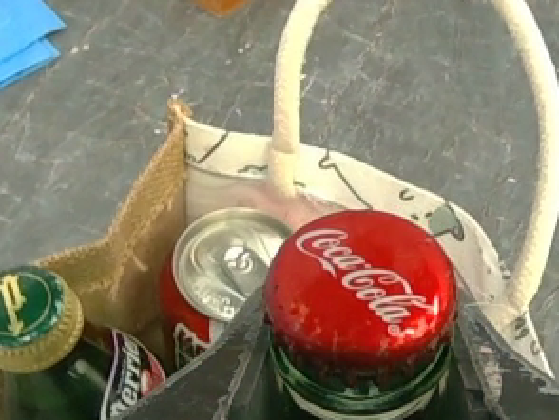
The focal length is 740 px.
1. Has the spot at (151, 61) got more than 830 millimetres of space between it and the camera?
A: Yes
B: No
B
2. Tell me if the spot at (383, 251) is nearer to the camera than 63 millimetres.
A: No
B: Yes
A
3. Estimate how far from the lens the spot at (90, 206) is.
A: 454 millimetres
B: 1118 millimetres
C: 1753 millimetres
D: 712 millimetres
A
